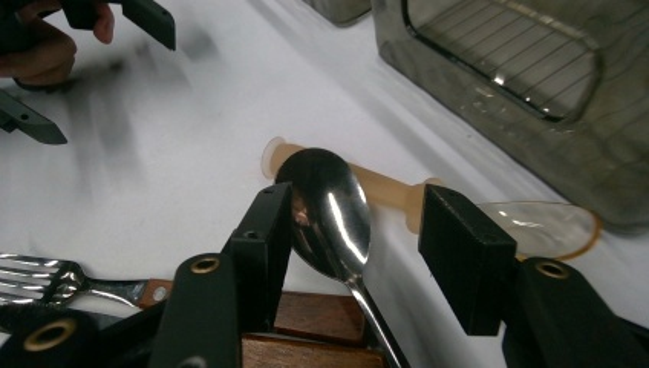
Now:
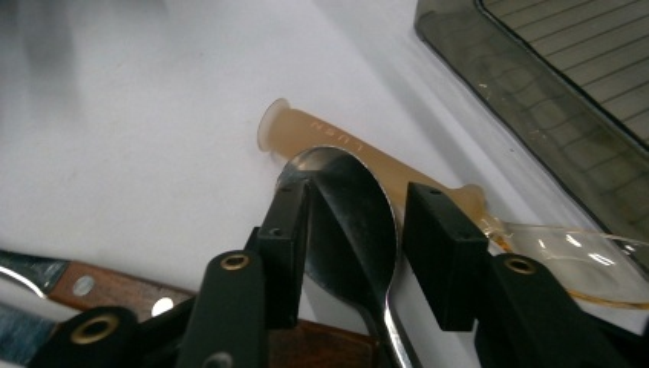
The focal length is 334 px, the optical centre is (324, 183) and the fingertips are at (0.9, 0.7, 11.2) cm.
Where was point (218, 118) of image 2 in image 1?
[236, 160]
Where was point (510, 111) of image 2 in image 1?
[461, 107]
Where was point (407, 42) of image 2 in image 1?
[376, 67]
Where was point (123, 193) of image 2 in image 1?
[177, 228]
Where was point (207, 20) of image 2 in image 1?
[221, 86]
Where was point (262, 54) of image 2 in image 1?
[263, 104]
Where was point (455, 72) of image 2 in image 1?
[416, 84]
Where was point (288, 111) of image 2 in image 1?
[284, 145]
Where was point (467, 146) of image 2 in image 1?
[432, 142]
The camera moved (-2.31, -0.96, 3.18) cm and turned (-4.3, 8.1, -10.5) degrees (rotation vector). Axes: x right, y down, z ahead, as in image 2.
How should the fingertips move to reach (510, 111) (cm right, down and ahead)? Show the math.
Match in image 1: (461, 107)
Lens distortion: small
With the camera's turn undone = (461, 107) rotated by (4.3, -8.1, 10.5) degrees = (424, 106)
Parallax in x = 424 - 510 = -86 px
Pixels from centre = 424 - 324 = 100 px
Depth = (focal length * move right - pixels from centre * move ahead) / parallax = (334 * (-2.31) - 100 * 3.18) / (-86) = (-771.54 - 318) / (-86) = -1089.54 / (-86) = 12.7 cm
Right of the camera = (x - centre x) * depth / focal length = (510 - 324) * 12.7 / 334 = 7.1 cm
Down from the camera = (y - centre y) * depth / focal length = (111 - 183) * 12.7 / 334 = -2.7 cm
Offset = (right, down, depth) - fingertips = (7.1, -2.7, 12.7) - (0.9, 0.7, 11.2) = (6.2, -3.4, 1.5) cm
Is that point where the fingertips would close? no
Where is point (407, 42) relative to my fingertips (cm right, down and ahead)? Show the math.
Match in image 1: (376, 67)
Lens distortion: small
With the camera's turn undone = (376, 67) rotated by (4.3, -8.1, 10.5) degrees = (352, 48)
Parallax in x = 352 - 407 = -55 px
Pixels from centre = 352 - 324 = 28 px
Depth = (focal length * move right - pixels from centre * move ahead) / parallax = (334 * (-2.31) - 28 * 3.18) / (-55) = (-771.54 - 89.04) / (-55) = -860.58 / (-55) = 15.6 cm
Right of the camera = (x - centre x) * depth / focal length = (407 - 324) * 15.6 / 334 = 3.9 cm
Down from the camera = (y - centre y) * depth / focal length = (42 - 183) * 15.6 / 334 = -6.6 cm
Offset = (right, down, depth) - fingertips = (3.9, -6.6, 15.6) - (0.9, 0.7, 11.2) = (3.0, -7.3, 4.4) cm
Is that point where the fingertips would close? no
